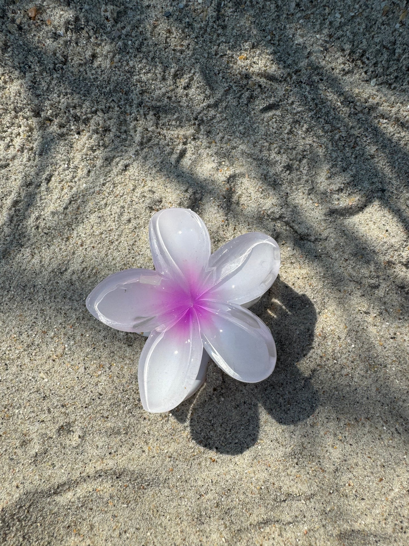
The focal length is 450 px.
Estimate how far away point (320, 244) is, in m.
0.203
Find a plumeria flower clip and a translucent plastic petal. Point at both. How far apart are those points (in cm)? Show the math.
Plumeria flower clip: pixel (192, 308), depth: about 17.5 cm
Translucent plastic petal: pixel (169, 365), depth: about 16.9 cm
Difference across the image: about 2.2 cm
Depth difference = 17.5 - 16.9 = 0.6 cm
Total distance = sqrt(difference across the image^2 + depth difference^2) = sqrt(2.2^2 + 0.6^2) = 2.3 cm
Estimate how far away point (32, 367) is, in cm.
19.8
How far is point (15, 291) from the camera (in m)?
0.203
